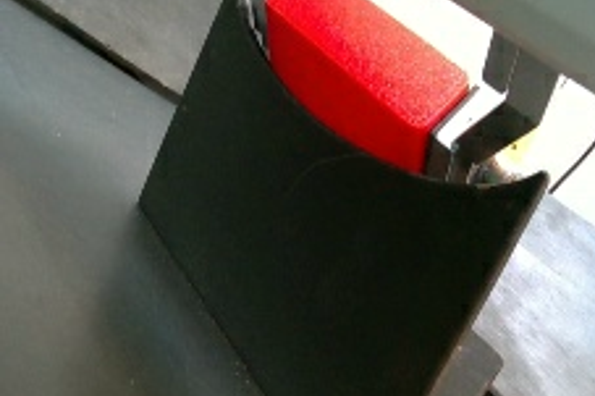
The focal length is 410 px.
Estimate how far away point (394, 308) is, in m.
0.10
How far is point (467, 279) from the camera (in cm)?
9.4
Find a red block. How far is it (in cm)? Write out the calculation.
Location: (357, 69)
Endpoints: (269, 5), (434, 126)
Size in pixels = √((434 - 269)² + (126 - 5)²) = 205 px
True size ≈ 5.9 cm
Depth = focal length × true size / size in pixels = 410 × 5.9 / 205 = 11.8 cm
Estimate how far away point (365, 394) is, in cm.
10.2
